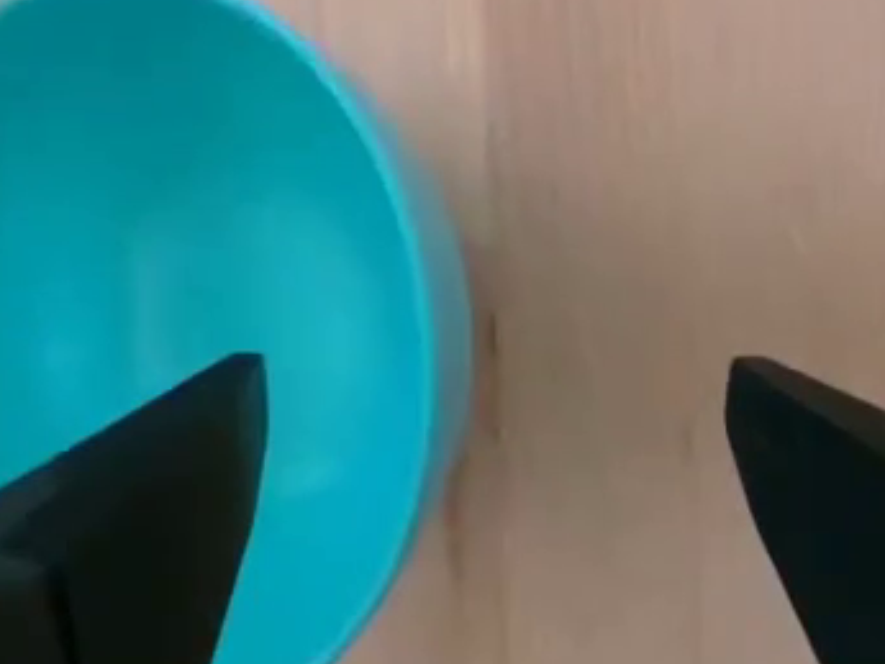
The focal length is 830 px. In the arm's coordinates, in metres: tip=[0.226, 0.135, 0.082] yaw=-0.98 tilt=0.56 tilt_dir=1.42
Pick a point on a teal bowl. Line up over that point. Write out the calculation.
Teal bowl: at (144, 206)
Spot straight below the gripper: (647, 335)
Offset right in the image ≈ -0.124 m
Offset up in the image ≈ 0.032 m
Image right, in the arm's axes = (cos(yaw), sin(yaw)) = (cos(-0.98), sin(-0.98)) = (0.557, -0.830)
Image up, in the arm's axes = (-sin(yaw), cos(yaw)) = (0.830, 0.557)
Move = offset right × image right + offset up × image up = -0.124 × (0.557, -0.830) + 0.032 × (0.830, 0.557) = (-0.043, 0.121) m
New position = tip + move = (0.226, 0.135) + (-0.043, 0.121) = (0.183, 0.256) m
Distance to move = √((-0.043)² + 0.121²) = 0.128 m
Lined up to begin with (within 0.02 m)? 0.128 ≥ 0.02, so no
